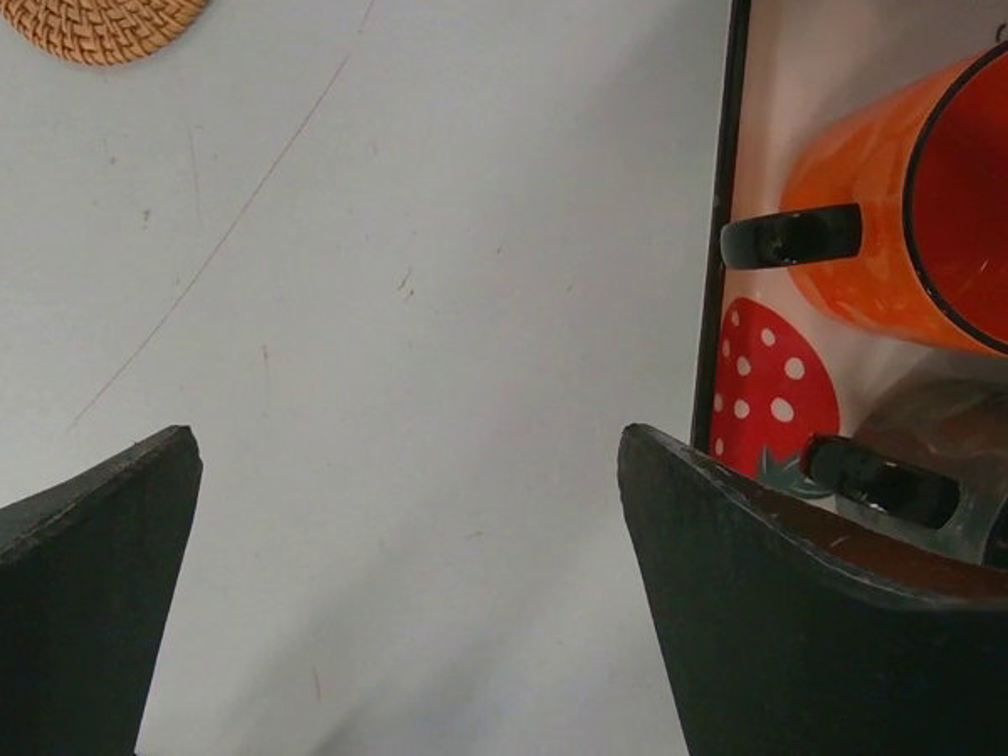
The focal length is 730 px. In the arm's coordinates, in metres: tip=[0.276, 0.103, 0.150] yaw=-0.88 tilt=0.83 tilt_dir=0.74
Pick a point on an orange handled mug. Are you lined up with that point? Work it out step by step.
Orange handled mug: pixel (939, 234)
Spot straight below the gripper: (427, 378)
Error right in the image ≈ 0.186 m
Error up in the image ≈ 0.055 m
Image right, in the arm's axes = (cos(yaw), sin(yaw)) = (cos(-0.88), sin(-0.88)) = (0.637, -0.771)
Image up, in the arm's axes = (-sin(yaw), cos(yaw)) = (0.771, 0.637)
Move = error right × image right + error up × image up = 0.186 × (0.637, -0.771) + 0.055 × (0.771, 0.637) = (0.161, -0.108) m
Target = tip + move = (0.276, 0.103) + (0.161, -0.108) = (0.437, -0.005) m
Length of the move = √(0.161² + (-0.108)²) = 0.194 m
Lined up (within 0.02 m)? 0.194 ≥ 0.02, so no
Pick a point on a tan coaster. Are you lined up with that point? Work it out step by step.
Tan coaster: pixel (98, 4)
Spot straight below the gripper: (427, 378)
Error right in the image ≈ -0.127 m
Error up in the image ≈ 0.144 m
Image right, in the arm's axes = (cos(yaw), sin(yaw)) = (cos(-0.88), sin(-0.88)) = (0.637, -0.771)
Image up, in the arm's axes = (-sin(yaw), cos(yaw)) = (0.771, 0.637)
Move = error right × image right + error up × image up = -0.127 × (0.637, -0.771) + 0.144 × (0.771, 0.637) = (0.030, 0.190) m
Target = tip + move = (0.276, 0.103) + (0.030, 0.190) = (0.306, 0.293) m
Length of the move = √(0.030² + 0.190²) = 0.192 m
Lined up (within 0.02 m)? 0.192 ≥ 0.02, so no
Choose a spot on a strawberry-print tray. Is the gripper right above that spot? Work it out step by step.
Strawberry-print tray: pixel (855, 21)
Spot straight below the gripper: (427, 378)
Error right in the image ≈ 0.155 m
Error up in the image ≈ 0.131 m
Image right, in the arm's axes = (cos(yaw), sin(yaw)) = (cos(-0.88), sin(-0.88)) = (0.637, -0.771)
Image up, in the arm's axes = (-sin(yaw), cos(yaw)) = (0.771, 0.637)
Move = error right × image right + error up × image up = 0.155 × (0.637, -0.771) + 0.131 × (0.771, 0.637) = (0.200, -0.036) m
Target = tip + move = (0.276, 0.103) + (0.200, -0.036) = (0.476, 0.067) m
Length of the move = √(0.200² + (-0.036)²) = 0.203 m
Lined up (within 0.02 m)? 0.203 ≥ 0.02, so no
